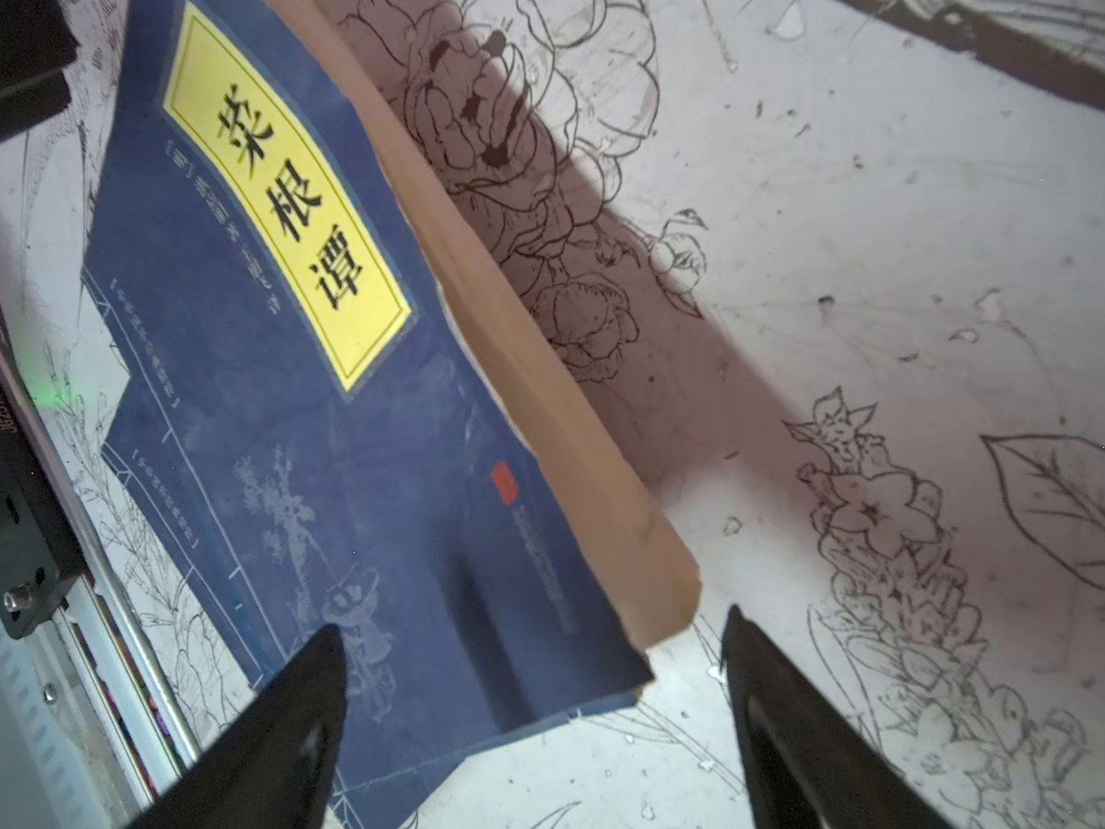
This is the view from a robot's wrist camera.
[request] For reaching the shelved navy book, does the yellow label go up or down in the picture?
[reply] down
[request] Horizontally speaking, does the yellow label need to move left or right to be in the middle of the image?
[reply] right
